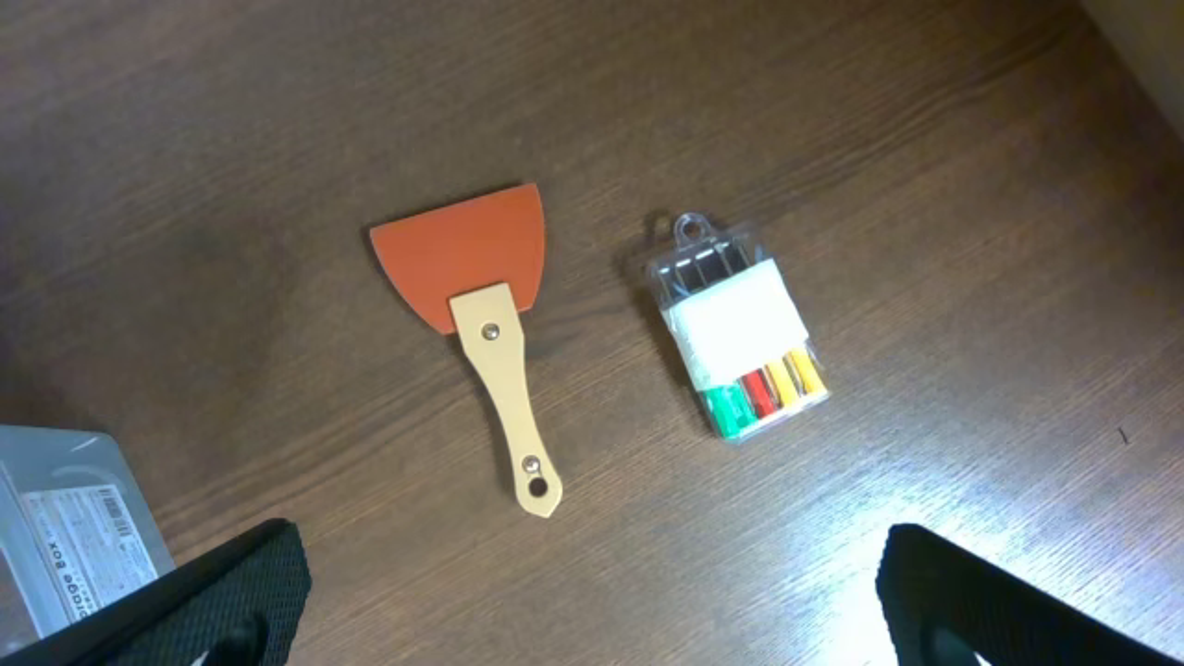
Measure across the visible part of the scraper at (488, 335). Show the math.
Physical span ~ 18.1 cm
Endpoints: (452, 206), (539, 515)
Span in the image = sqrt((539 - 452)**2 + (515 - 206)**2) = 321 px
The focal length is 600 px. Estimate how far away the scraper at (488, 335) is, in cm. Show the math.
Depth = focal length * physical span / span in the image = 600 * 18.1 / 321 = 33.8 cm
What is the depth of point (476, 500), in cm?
33.5
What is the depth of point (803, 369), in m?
0.34
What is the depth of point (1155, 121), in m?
0.40
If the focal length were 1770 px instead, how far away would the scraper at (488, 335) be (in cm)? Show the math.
Depth = focal length * physical span / span in the image = 1770 * 18.1 / 321 = 99.8 cm
